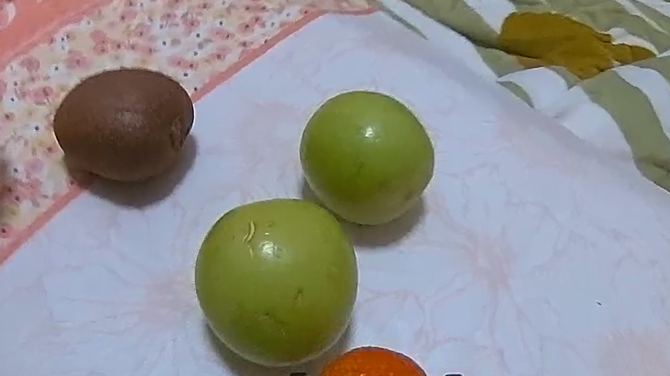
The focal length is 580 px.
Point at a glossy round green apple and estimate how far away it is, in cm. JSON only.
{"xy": [276, 266], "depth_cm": 17.5}
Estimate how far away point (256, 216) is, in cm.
18.2
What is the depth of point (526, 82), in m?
0.560
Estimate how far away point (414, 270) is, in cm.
23.7
